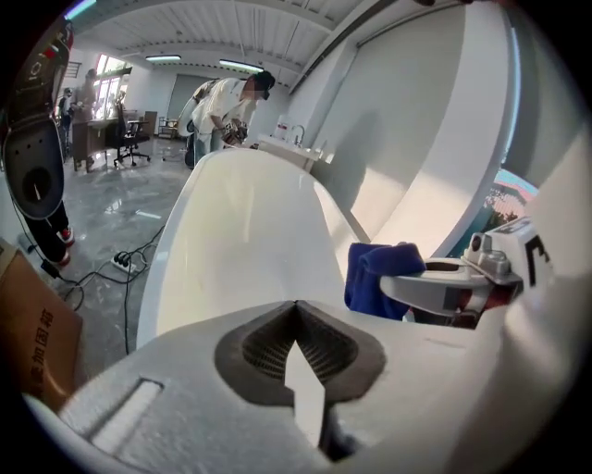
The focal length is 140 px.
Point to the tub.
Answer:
(241, 251)

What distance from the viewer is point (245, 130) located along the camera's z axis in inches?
40.33

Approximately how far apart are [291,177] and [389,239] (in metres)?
0.660

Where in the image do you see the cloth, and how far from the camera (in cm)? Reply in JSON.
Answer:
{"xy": [366, 279], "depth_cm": 12.3}

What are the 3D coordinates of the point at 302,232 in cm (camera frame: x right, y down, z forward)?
(3.7, -1.4, 78.5)

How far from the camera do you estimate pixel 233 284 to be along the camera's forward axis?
2.086ft

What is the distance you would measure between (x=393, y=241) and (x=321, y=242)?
0.341m

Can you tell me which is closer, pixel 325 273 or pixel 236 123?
pixel 325 273

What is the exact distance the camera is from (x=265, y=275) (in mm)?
752

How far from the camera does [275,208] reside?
2.602 feet

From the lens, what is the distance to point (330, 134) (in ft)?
3.898

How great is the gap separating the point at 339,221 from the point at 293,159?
0.673 m

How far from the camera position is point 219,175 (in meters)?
0.592

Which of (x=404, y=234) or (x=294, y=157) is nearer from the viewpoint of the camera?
(x=404, y=234)

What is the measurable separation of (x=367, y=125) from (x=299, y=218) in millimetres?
829

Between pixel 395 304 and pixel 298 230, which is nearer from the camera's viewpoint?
pixel 395 304

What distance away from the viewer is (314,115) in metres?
1.342

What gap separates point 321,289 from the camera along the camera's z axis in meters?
0.618

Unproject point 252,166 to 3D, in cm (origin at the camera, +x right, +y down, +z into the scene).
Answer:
(-24.8, -40.5, 74.9)
